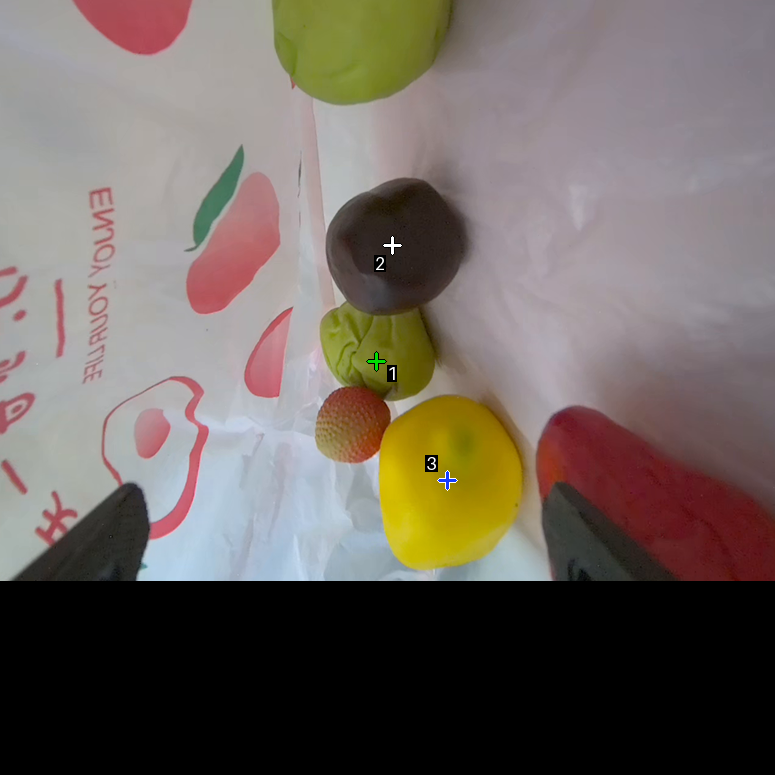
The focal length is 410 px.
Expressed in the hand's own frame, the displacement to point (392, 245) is 2.1cm to the right, 2.0cm up and 9.3cm forward.
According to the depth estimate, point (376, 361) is 22.1cm from the camera.
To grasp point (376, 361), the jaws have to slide right.
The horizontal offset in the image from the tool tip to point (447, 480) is 4.4cm to the right.
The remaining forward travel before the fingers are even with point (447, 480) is 5.3cm.
